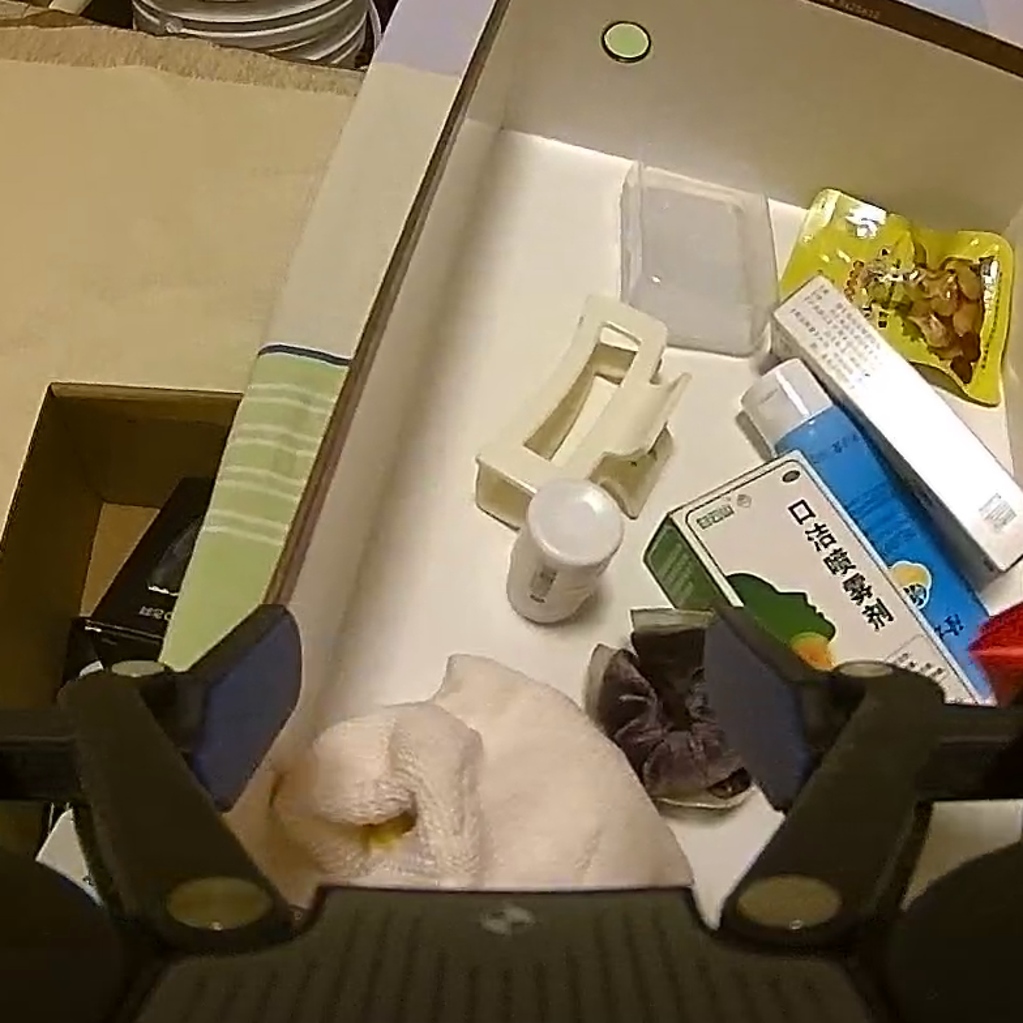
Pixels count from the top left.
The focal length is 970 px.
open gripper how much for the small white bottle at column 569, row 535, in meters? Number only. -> 0.025
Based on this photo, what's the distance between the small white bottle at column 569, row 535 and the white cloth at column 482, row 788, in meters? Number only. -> 0.072
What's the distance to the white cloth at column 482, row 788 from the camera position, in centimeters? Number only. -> 22.4
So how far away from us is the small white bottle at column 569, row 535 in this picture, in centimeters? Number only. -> 25.8
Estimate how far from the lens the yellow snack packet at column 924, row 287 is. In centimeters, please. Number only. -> 37.7
